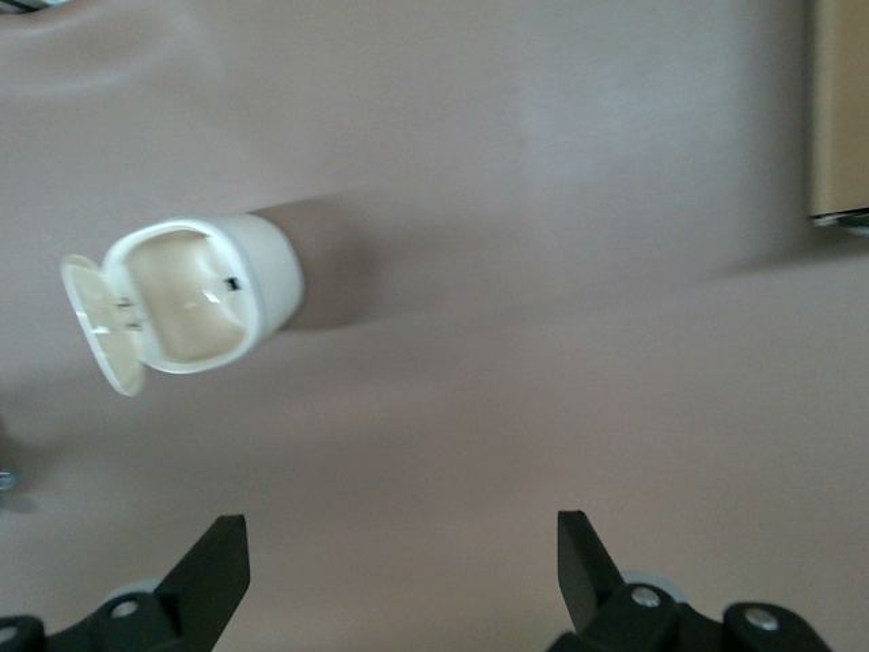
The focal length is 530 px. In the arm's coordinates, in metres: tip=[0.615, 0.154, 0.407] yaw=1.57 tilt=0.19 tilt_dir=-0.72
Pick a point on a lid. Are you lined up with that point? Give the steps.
Lid: at (98, 306)
Going straight down, the gripper lands at: (483, 271)
Error right in the picture ≈ -0.298 m
Error up in the picture ≈ 0.002 m
Picture right, in the arm's axes = (cos(yaw), sin(yaw)) = (cos(1.57), sin(1.57)) = (0.001, 1.000)
Picture up, in the arm's axes = (-sin(yaw), cos(yaw)) = (-1.000, 0.001)
Move = error right × picture right + error up × picture up = -0.298 × (0.001, 1.000) + 0.002 × (-1.000, 0.001) = (-0.002, -0.298) m
Goal = tip + move = (0.615, 0.154) + (-0.002, -0.298) = (0.613, -0.144) m
Length of the move = √((-0.002)² + (-0.298)²) = 0.298 m
Lined up (within 0.02 m)? 0.298 ≥ 0.02, so no
